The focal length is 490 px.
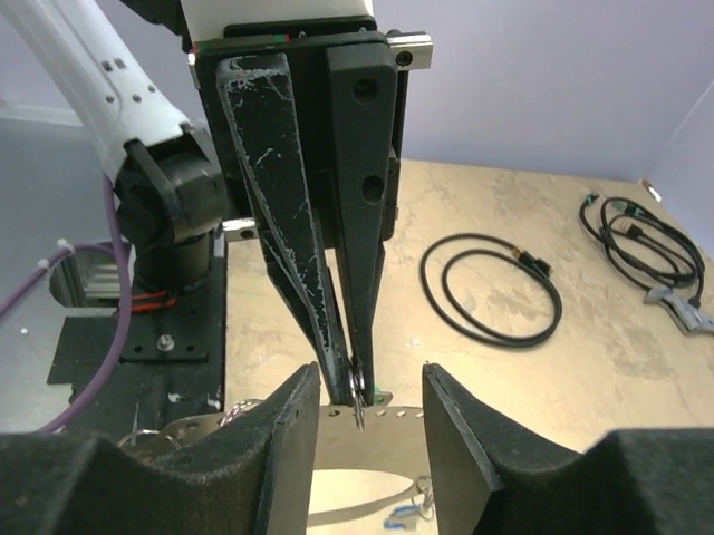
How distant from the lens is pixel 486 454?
2.78 inches

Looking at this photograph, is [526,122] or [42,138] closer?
[42,138]

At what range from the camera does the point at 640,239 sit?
0.70 meters

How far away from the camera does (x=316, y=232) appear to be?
0.17m

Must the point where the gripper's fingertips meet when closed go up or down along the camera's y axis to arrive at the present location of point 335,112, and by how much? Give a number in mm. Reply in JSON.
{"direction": "up", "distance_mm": 76}

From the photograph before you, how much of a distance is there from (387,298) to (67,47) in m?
0.35

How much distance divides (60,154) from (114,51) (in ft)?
0.84

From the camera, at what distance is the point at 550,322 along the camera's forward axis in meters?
0.54

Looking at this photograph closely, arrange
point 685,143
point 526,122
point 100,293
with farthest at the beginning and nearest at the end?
point 685,143 > point 526,122 > point 100,293

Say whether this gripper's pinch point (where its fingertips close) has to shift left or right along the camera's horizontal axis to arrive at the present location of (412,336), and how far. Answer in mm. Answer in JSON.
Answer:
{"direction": "right", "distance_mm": 51}

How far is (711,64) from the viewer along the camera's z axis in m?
0.73

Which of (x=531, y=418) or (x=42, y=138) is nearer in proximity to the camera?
(x=531, y=418)

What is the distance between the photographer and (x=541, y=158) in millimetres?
803

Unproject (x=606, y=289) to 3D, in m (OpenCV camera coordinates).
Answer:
(0.320, 0.028, 0.605)

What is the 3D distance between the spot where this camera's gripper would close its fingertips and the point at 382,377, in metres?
0.31

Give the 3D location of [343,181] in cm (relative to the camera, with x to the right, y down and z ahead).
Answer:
(-0.4, -2.9, 16.2)

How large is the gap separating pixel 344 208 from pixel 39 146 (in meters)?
0.56

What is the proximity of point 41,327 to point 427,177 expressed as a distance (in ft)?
1.65

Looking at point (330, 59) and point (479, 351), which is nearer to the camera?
point (330, 59)

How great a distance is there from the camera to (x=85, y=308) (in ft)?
1.40

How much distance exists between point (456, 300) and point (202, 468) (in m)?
0.48

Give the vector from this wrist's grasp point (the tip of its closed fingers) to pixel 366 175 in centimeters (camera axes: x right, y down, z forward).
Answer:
(-0.1, -5.9, 1.5)

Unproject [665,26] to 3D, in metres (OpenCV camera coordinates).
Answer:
(0.444, -0.348, 0.675)

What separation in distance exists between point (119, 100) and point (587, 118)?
2.254 feet

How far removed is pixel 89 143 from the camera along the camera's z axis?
1.950 feet

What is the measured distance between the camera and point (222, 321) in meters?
0.45

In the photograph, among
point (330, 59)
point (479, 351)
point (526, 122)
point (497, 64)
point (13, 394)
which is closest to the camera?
point (330, 59)
